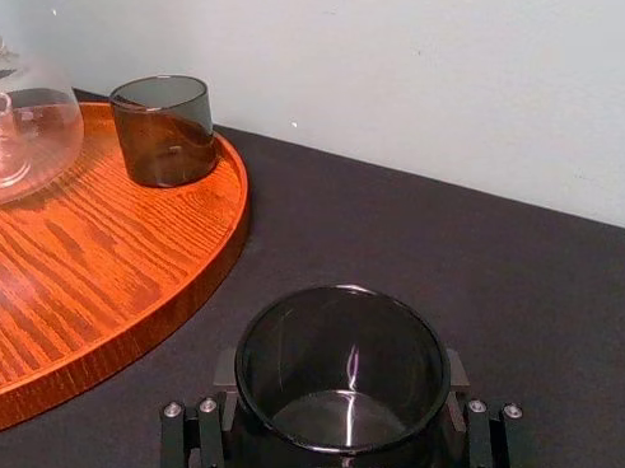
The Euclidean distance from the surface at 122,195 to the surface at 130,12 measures 21.1 cm.
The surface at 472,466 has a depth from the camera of 14.2 cm.
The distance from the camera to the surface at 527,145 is 32.8 cm.
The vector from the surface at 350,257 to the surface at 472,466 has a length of 16.2 cm.
